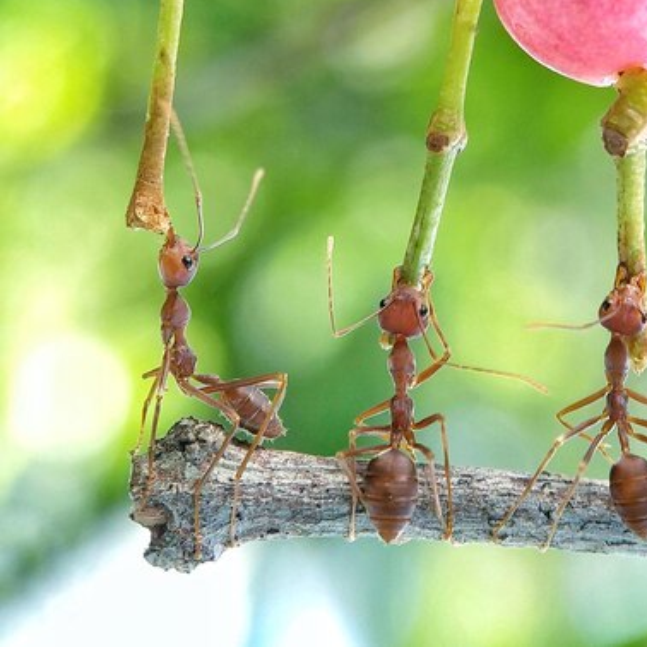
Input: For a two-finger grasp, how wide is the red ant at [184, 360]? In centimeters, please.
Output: 0.5 cm
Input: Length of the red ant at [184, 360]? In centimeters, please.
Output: 1.4 cm
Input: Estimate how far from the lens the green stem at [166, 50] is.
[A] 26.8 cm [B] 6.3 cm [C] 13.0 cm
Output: B
